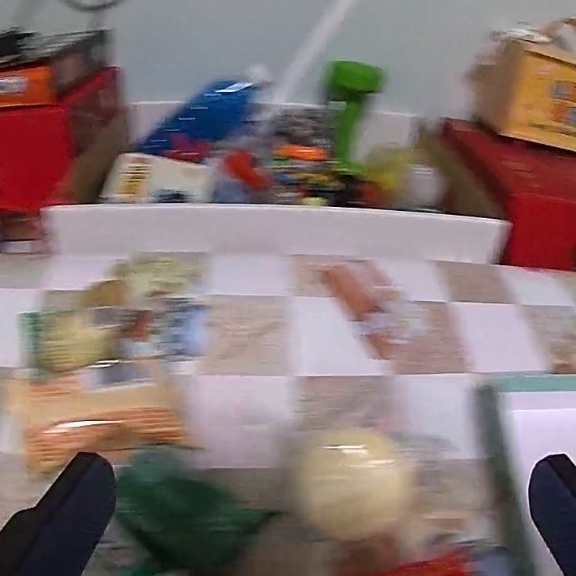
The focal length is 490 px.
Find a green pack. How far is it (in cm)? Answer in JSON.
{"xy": [186, 512], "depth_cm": 20.4}
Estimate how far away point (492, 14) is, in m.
0.553
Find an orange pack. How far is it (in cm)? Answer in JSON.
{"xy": [98, 416], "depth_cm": 22.3}
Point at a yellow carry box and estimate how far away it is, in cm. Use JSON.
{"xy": [562, 97], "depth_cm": 53.9}
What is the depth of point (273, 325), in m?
0.329
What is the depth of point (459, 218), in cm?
41.3
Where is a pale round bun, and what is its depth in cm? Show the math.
Position in the image: (354, 480)
Edges: (291, 484), (415, 484)
Apparent span = 415 - 291 = 124 px
Physical span ≈ 5.9 cm
Depth = focal length · physical span / apparent span = 490 · 5.9 / 124 = 23.3 cm
